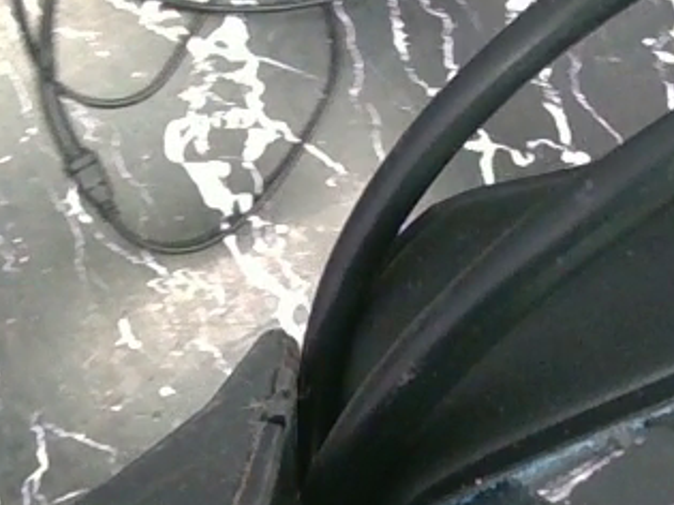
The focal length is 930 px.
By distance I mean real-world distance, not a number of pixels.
The vector from the point at (418, 24) to the point at (101, 138) has a length of 17 cm.
The photo places the point at (418, 24) at a depth of 48 cm.
From the lens, the point at (9, 471) is about 44 cm away.
The point at (101, 138) appears at a camera distance of 43 cm.
In this image, the depth of the point at (35, 274) is roughly 43 cm.
Seen from the camera, the point at (264, 328) lies at a depth of 47 cm.
